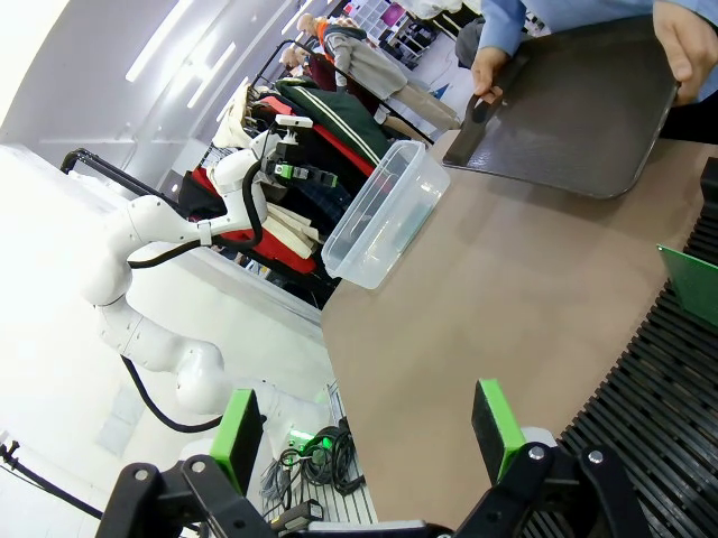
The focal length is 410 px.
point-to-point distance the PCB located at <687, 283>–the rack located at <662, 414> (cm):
10.1
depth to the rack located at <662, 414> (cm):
23.5
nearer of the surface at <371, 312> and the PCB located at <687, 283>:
PCB located at <687, 283>
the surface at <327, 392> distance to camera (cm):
111.7
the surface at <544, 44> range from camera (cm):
56.8
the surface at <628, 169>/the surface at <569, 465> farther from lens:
surface at <628, 169>
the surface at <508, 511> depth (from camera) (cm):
7.3
